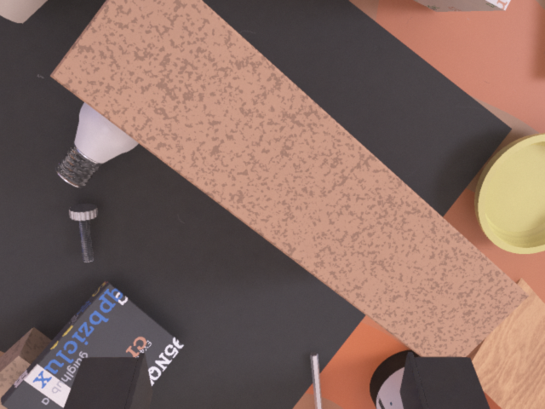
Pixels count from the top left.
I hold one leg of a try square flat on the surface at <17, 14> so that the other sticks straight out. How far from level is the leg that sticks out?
17 degrees.
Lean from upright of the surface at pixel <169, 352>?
61 degrees.
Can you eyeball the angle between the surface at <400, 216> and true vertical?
90 degrees.
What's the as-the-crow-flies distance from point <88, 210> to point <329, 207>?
144 mm.
